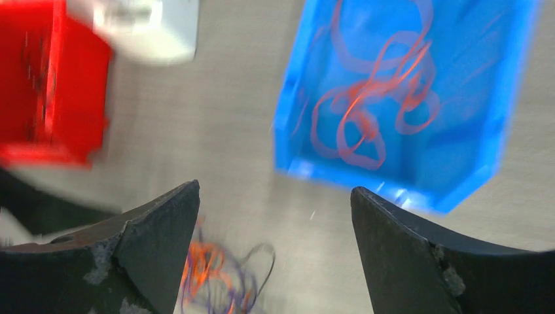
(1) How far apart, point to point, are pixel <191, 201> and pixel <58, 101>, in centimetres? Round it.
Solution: The distance of pixel <191, 201> from pixel <58, 101> is about 25 centimetres.
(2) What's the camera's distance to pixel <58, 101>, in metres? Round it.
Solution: Measured from the camera, pixel <58, 101> is 0.29 metres away.
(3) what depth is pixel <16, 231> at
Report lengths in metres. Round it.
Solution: The camera is separated from pixel <16, 231> by 0.36 metres.
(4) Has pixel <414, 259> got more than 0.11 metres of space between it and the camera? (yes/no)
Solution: No.
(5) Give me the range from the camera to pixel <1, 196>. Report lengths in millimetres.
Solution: In this image, the depth of pixel <1, 196> is roughly 218 millimetres.
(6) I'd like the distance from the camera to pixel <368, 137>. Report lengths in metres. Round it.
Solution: Along the camera's viewing axis, pixel <368, 137> is 0.30 metres out.
